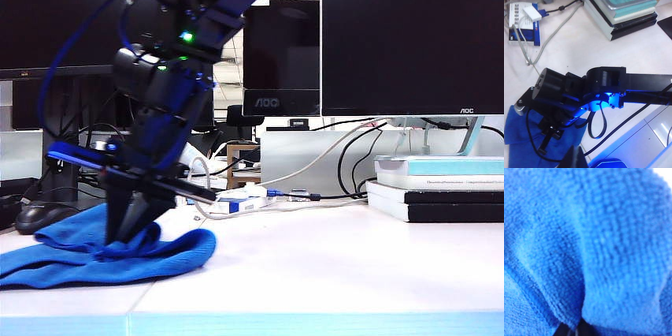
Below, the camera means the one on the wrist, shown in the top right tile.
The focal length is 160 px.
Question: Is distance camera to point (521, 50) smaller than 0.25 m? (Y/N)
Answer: N

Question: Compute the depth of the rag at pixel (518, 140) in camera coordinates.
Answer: 0.408 m

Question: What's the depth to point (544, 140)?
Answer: 0.341 m

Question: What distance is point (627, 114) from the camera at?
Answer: 0.531 m

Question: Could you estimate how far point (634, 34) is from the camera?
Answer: 0.719 m

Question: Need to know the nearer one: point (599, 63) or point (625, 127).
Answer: Point (625, 127)

